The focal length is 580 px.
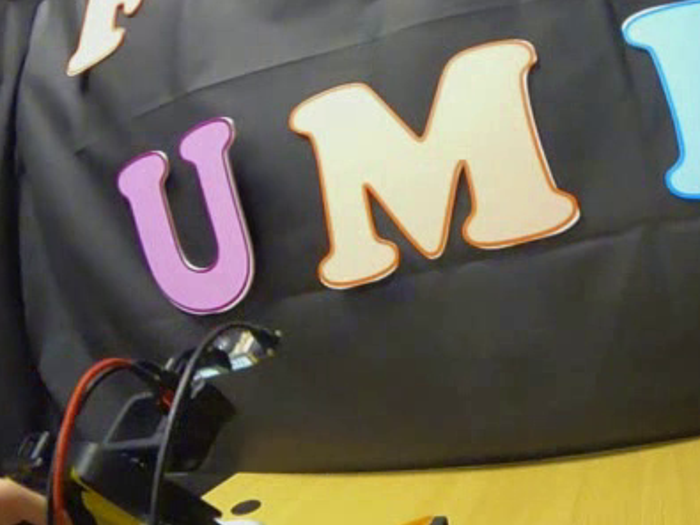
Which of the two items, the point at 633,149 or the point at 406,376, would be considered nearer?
the point at 633,149

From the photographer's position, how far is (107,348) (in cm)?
110.0

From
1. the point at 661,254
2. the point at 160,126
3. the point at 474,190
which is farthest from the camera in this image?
the point at 160,126

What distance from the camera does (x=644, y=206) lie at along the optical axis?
61.7cm

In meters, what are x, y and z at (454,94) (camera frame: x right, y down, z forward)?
(0.128, -0.256, 0.735)

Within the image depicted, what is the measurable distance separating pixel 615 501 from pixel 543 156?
49.1cm

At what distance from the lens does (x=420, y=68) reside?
2.491 ft

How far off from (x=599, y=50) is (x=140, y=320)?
36.10 inches

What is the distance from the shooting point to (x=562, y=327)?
67.7 centimetres

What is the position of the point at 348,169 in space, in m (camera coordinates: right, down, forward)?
(-0.007, -0.146, 0.802)

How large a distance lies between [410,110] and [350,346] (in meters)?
0.381

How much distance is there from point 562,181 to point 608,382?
300 mm

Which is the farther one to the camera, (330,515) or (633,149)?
(330,515)

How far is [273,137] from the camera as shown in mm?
864

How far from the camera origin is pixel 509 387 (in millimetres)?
724

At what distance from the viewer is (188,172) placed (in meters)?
0.942

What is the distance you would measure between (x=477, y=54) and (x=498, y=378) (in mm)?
500

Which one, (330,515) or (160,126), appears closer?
(330,515)

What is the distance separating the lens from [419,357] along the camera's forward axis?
0.775m

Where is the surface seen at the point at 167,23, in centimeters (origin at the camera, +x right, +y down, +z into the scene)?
(-41.6, -51.2, 101.1)

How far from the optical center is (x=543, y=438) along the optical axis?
0.718m

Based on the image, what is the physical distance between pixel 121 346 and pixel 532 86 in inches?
35.95

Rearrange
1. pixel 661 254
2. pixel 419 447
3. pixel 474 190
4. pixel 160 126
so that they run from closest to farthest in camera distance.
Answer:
pixel 661 254
pixel 474 190
pixel 419 447
pixel 160 126
